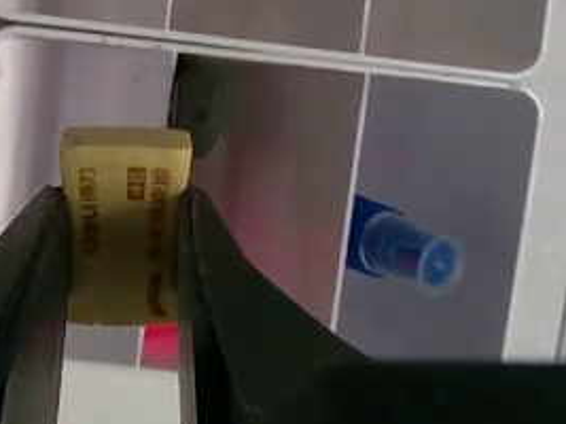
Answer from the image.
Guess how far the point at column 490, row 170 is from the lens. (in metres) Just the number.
0.260

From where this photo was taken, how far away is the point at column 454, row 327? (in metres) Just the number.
0.265

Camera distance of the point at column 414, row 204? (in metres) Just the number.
0.279

